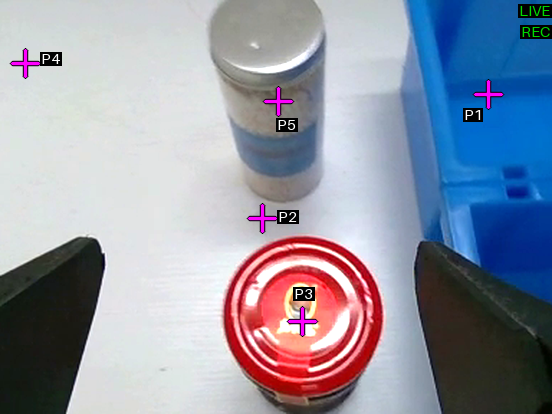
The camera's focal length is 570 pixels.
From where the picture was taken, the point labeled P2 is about 15.6 inches away.
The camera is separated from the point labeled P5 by 11.3 inches.
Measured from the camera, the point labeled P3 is 9.0 inches away.
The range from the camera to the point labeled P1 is 16.5 inches.
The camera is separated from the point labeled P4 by 18.3 inches.
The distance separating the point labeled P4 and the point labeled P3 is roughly 14.3 inches.
